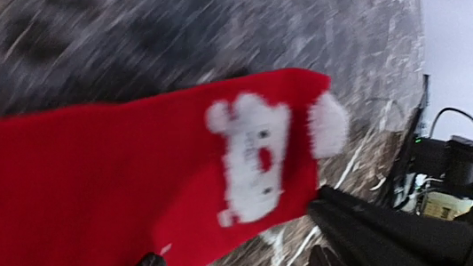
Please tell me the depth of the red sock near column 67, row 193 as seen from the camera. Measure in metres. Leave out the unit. 0.080
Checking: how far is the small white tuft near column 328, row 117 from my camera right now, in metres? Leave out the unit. 0.130
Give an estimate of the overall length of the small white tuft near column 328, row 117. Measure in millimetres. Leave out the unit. 28
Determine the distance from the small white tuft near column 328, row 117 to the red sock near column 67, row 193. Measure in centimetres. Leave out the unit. 10.7
